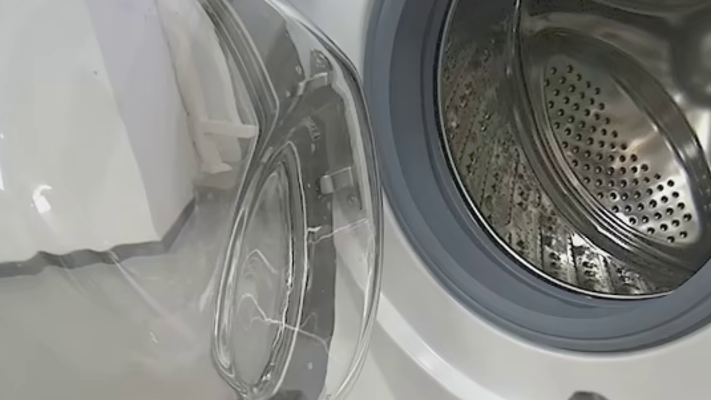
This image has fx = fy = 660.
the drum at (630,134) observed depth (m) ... 0.736
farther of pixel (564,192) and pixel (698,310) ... pixel (564,192)
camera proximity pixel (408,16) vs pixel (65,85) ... pixel (65,85)
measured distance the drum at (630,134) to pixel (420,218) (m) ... 0.331
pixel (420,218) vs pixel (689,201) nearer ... pixel (420,218)
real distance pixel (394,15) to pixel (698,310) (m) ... 0.296
